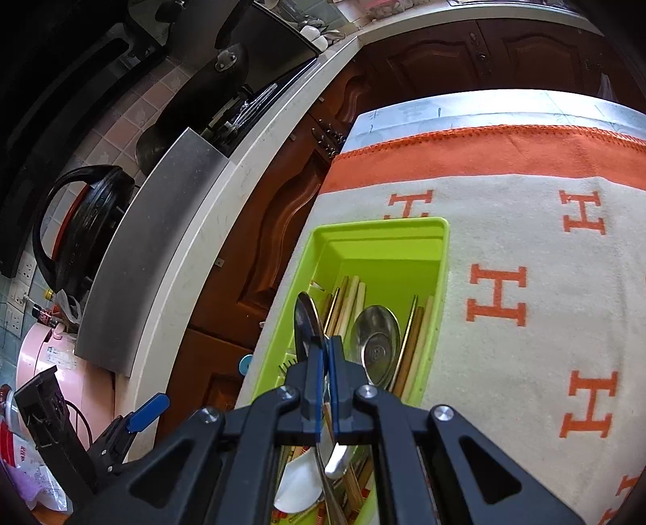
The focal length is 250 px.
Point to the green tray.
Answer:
[438, 258]

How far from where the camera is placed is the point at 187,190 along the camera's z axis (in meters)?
0.289

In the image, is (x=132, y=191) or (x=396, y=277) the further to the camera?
(x=132, y=191)

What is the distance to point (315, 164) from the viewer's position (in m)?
0.416

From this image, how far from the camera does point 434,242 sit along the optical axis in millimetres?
165

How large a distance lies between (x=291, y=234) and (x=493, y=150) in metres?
0.317

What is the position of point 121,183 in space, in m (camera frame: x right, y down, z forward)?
(-0.377, -0.177, 0.318)

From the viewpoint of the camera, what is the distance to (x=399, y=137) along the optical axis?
280mm

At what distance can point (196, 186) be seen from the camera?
0.977 feet

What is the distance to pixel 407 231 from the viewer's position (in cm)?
16.9

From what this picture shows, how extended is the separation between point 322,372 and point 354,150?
31.4 cm

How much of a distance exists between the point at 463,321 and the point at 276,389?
136mm

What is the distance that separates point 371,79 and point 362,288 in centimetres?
66.9

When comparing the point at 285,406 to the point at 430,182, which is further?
the point at 430,182

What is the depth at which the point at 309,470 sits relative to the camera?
15.0cm

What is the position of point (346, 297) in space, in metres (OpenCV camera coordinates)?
(0.019, 0.017, 0.213)

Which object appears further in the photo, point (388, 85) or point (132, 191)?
point (388, 85)

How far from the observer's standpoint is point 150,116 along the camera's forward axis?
541 millimetres
